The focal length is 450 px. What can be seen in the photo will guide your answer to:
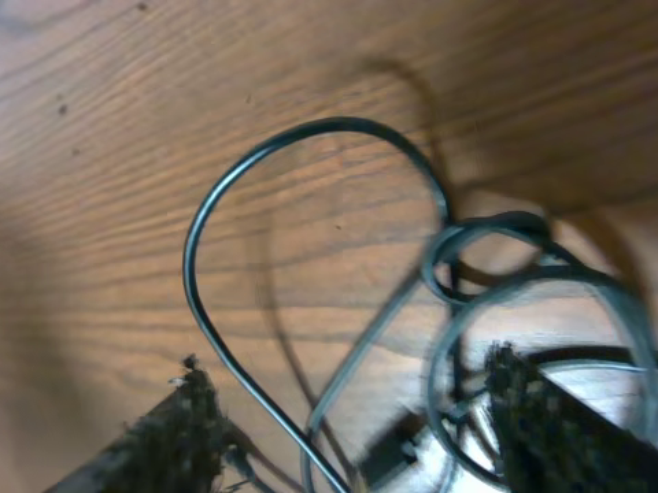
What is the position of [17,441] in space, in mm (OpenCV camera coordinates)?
(-236, 148, 340)

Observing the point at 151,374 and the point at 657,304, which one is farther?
the point at 151,374

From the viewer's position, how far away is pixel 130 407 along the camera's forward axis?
0.266m

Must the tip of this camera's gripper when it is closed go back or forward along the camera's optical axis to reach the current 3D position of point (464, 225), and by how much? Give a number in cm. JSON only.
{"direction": "forward", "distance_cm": 6.1}

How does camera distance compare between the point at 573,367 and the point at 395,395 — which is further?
the point at 395,395

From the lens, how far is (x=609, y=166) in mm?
134

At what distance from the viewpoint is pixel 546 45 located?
0.139 m

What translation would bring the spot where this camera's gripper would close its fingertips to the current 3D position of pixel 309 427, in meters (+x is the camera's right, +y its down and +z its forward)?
(-0.011, 0.048, 0.106)

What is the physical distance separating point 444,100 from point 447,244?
0.051 meters

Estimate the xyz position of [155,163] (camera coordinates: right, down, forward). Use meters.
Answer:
(-0.090, -0.043, 0.232)

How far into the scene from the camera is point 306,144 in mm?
186

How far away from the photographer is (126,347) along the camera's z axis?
0.855ft

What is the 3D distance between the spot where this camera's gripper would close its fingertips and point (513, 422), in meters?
0.037

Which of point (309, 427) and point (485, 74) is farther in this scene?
point (309, 427)

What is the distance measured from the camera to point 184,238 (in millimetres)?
228

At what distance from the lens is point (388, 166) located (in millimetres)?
170

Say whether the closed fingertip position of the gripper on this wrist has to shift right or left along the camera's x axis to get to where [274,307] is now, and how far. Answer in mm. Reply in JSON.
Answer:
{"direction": "left", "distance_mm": 27}

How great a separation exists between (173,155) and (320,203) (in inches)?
3.49

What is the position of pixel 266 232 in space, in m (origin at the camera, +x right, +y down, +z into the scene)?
(-0.028, -0.007, 0.202)

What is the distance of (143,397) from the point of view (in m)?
0.259

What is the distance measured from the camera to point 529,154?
0.475ft

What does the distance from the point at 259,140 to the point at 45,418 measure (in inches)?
10.44

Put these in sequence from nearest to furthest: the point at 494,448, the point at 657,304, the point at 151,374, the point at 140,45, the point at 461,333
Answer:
the point at 494,448
the point at 657,304
the point at 461,333
the point at 140,45
the point at 151,374

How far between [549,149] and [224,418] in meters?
0.193

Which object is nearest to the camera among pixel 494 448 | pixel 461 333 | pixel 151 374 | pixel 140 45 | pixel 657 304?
pixel 494 448

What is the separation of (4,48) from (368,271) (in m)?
0.287

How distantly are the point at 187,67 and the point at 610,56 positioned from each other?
0.580 ft
